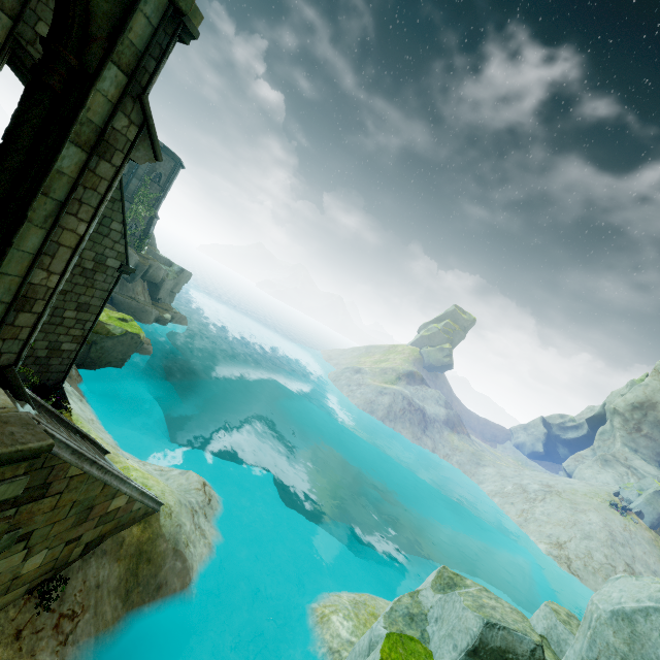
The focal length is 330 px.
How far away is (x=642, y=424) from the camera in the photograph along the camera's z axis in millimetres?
43531

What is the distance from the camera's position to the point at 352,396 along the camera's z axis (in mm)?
47281

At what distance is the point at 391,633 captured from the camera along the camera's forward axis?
7500 millimetres

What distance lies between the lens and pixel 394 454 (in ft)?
127

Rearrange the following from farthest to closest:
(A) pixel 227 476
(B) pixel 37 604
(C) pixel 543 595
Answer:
(C) pixel 543 595
(A) pixel 227 476
(B) pixel 37 604

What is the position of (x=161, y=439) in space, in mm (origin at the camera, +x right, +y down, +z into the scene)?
(-8957, 5835, 17531)

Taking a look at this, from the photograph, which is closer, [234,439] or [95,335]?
[95,335]

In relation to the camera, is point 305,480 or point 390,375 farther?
point 390,375

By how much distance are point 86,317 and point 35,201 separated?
722 cm

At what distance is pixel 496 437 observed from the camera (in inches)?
2603

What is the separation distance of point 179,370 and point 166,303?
26.0 ft

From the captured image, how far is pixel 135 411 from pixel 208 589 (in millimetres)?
11388

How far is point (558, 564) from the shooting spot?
28312 mm

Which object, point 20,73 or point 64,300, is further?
point 64,300

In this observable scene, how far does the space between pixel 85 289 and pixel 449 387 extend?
7137 cm

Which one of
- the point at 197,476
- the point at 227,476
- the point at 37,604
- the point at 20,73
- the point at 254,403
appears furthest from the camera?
the point at 254,403

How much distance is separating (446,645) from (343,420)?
34982 mm

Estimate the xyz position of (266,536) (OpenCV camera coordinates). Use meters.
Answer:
(-2.60, 8.47, 13.52)

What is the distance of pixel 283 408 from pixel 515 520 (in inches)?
1080

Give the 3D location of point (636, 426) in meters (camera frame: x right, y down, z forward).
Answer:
(40.73, 12.80, 43.81)

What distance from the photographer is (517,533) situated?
105ft

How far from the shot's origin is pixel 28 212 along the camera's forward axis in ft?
17.7

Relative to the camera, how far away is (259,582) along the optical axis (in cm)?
1141
